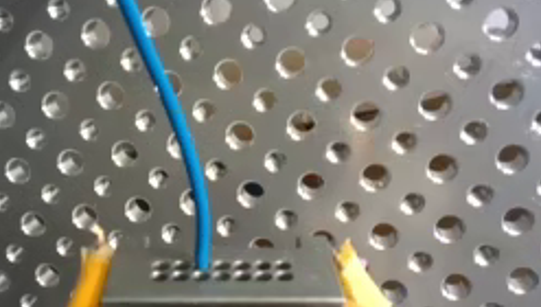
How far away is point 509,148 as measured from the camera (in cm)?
21.3

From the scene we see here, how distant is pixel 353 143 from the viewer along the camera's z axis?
8.31 inches

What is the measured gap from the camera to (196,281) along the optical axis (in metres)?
0.113

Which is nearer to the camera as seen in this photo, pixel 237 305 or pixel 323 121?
pixel 237 305

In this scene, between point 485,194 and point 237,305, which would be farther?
point 485,194

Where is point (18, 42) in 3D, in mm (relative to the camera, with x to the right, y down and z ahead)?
(-83, -36, 213)

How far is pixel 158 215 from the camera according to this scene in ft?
0.734

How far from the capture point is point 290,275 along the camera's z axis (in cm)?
11.6

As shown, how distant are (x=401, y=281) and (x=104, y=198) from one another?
0.104 meters

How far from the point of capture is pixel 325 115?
0.688 feet

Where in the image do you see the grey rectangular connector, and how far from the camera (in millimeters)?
[222,305], 108 millimeters

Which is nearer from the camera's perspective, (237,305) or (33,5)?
(237,305)

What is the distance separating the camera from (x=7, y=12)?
0.690 feet

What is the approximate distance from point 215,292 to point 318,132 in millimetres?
109

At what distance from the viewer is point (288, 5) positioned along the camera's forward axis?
0.203 m

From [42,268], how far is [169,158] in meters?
0.066

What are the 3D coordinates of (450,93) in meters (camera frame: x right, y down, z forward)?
(0.054, -0.018, 0.205)

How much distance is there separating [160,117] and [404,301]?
0.101m
